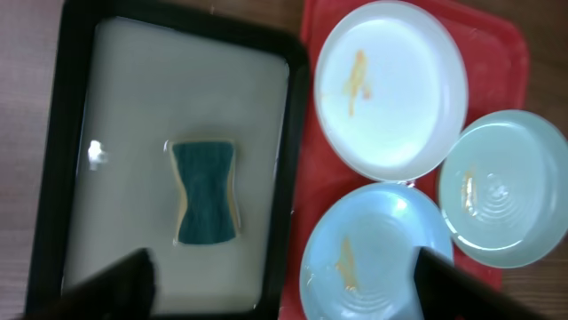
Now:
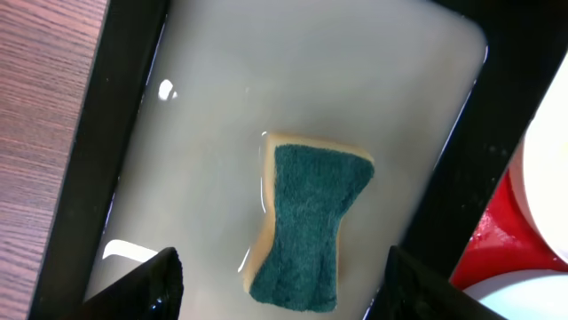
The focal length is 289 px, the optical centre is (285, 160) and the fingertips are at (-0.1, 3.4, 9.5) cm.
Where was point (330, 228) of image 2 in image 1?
[219, 187]
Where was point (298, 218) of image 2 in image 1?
[196, 185]
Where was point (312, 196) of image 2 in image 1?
[200, 170]
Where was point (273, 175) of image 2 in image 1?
[175, 163]
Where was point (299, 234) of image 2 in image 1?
[199, 195]
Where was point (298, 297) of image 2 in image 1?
[208, 236]
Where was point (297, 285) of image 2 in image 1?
[206, 229]
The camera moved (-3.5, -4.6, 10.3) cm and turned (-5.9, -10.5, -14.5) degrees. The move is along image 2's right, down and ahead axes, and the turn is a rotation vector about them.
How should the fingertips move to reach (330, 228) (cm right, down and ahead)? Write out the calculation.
Same point in image 1: (219, 187)
Lens distortion: small
Without the rotation = (219, 187) rotated by (5.9, 10.5, 14.5) degrees = (272, 147)
Shift in y = 147 − 228 = -81 px
Pixels from centre = 147 − 160 = -13 px
Depth = (focal length × move down − pixels from centre × move ahead) / shift = (289 × (-4.6) − (-13) × 10.3) / (-81) = (-1329.4 − (-133.9)) / (-81) = -1195.5 / (-81) = 14.8 cm
Right of the camera = (x − centre x) × depth / focal length = (330 − 285) × 14.8 / 289 = 2.3 cm
Down from the camera = (y − centre y) × depth / focal length = (228 − 160) × 14.8 / 289 = 3.5 cm
From the fingertips = (right, down, depth) − fingertips = (2.3, 3.5, 14.8) − (-0.1, 3.4, 9.5) = (2.4, 0.1, 5.3) cm
Between the fingers? no
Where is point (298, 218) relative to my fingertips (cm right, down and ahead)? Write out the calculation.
Same point in image 1: (196, 185)
Lens distortion: small
Without the rotation = (196, 185) rotated by (5.9, 10.5, 14.5) degrees = (251, 139)
Shift in y = 139 − 218 = -79 px
Pixels from centre = 139 − 160 = -21 px
Depth = (focal length × move down − pixels from centre × move ahead) / shift = (289 × (-4.6) − (-21) × 10.3) / (-79) = (-1329.4 − (-216.3)) / (-79) = -1113.1 / (-79) = 14.1 cm
Right of the camera = (x − centre x) × depth / focal length = (298 − 285) × 14.1 / 289 = 0.6 cm
Down from the camera = (y − centre y) × depth / focal length = (218 − 160) × 14.1 / 289 = 2.8 cm
From the fingertips = (right, down, depth) − fingertips = (0.6, 2.8, 14.1) − (-0.1, 3.4, 9.5) = (0.7, -0.6, 4.6) cm
Between the fingers? no
